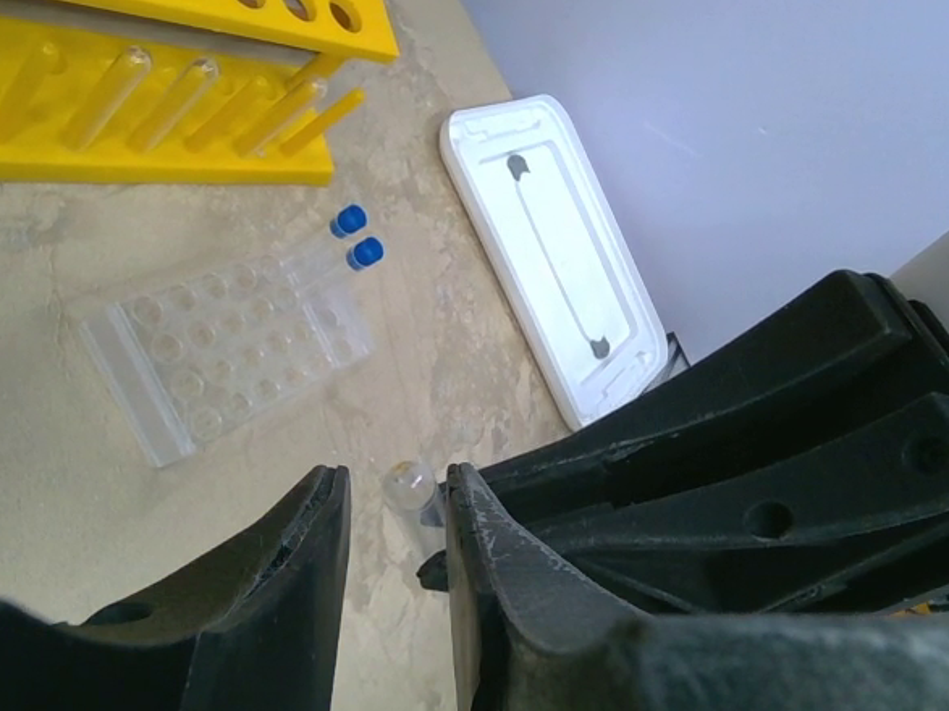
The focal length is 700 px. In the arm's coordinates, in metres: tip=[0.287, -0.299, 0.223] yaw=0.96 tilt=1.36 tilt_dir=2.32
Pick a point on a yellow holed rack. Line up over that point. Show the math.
Yellow holed rack: pixel (15, 100)
Spot straight below the gripper: (60, 574)
Error right in the image ≈ -0.072 m
Error up in the image ≈ 0.171 m
Image right, in the arm's axes = (cos(yaw), sin(yaw)) = (cos(0.96), sin(0.96)) = (0.574, 0.819)
Image up, in the arm's axes = (-sin(yaw), cos(yaw)) = (-0.819, 0.574)
Move = error right × image right + error up × image up = -0.072 × (0.574, 0.819) + 0.171 × (-0.819, 0.574) = (-0.181, 0.039) m
Target = tip + move = (0.287, -0.299) + (-0.181, 0.039) = (0.106, -0.260) m
Distance to move = √((-0.181)² + 0.039²) = 0.185 m
Lined up before the move (within 0.02 m)? 0.185 ≥ 0.02, so no
